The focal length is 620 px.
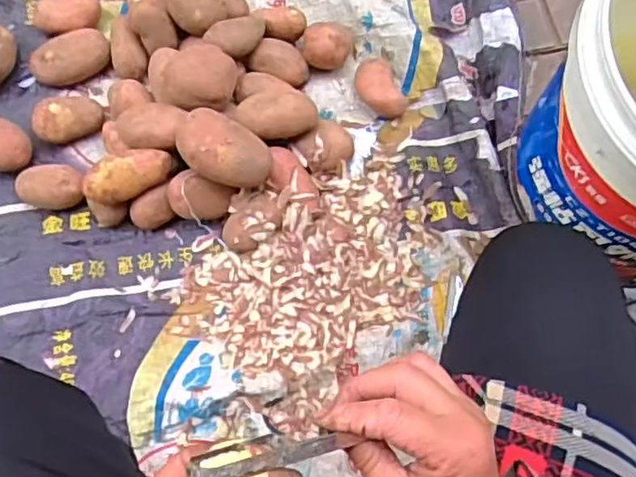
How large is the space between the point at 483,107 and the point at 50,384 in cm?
69.3

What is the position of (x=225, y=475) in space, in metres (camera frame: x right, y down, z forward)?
(-0.042, 0.109, 0.288)

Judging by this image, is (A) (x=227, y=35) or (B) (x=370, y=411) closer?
(B) (x=370, y=411)

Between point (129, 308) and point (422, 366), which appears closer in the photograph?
point (422, 366)

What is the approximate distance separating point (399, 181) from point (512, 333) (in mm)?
407

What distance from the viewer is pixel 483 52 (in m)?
0.915

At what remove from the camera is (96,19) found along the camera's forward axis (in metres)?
0.936

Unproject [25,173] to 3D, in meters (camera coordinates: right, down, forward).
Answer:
(-0.394, -0.088, 0.848)

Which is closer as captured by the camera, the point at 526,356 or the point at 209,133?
the point at 526,356

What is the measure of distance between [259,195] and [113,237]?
0.700 ft

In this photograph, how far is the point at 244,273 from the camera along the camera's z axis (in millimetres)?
843

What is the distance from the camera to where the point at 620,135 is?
54.5 centimetres

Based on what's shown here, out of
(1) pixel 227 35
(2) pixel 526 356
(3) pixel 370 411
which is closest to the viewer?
(3) pixel 370 411

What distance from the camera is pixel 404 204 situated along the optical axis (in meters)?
0.880

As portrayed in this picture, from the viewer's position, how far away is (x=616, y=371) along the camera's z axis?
19.64 inches

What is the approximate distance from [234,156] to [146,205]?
14.3 centimetres

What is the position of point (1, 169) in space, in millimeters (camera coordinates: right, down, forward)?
(-439, -95, 872)

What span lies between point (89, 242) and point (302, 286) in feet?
0.988

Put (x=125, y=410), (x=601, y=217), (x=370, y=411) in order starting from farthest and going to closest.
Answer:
(x=125, y=410) > (x=601, y=217) > (x=370, y=411)

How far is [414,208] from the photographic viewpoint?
874mm

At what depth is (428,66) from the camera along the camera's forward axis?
0.896 meters

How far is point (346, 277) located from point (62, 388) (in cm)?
42.0

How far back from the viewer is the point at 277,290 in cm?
82.5
